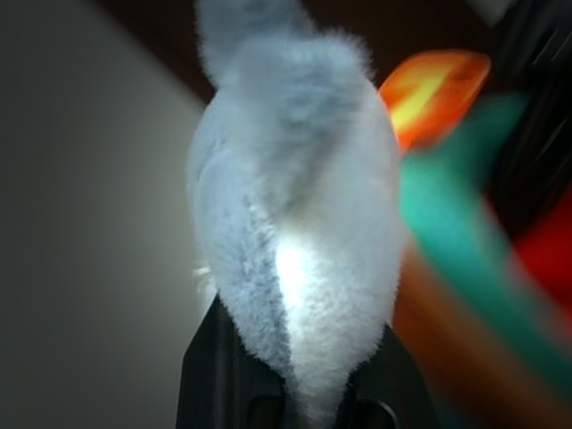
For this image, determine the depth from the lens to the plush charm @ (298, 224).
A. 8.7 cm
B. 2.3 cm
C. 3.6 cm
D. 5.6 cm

A

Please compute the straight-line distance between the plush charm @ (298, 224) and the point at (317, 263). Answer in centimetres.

0.8 cm

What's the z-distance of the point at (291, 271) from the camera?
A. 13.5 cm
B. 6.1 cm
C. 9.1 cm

C

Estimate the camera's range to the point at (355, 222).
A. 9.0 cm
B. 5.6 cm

A

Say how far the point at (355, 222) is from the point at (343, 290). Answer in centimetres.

1.2 cm

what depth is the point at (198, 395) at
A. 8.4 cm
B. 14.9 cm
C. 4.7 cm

A

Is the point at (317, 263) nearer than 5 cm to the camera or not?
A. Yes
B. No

B

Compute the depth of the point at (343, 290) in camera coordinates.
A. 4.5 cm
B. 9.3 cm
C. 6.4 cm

B

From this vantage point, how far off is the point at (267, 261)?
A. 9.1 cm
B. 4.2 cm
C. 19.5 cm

A

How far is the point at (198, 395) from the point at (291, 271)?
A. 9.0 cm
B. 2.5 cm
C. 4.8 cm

B

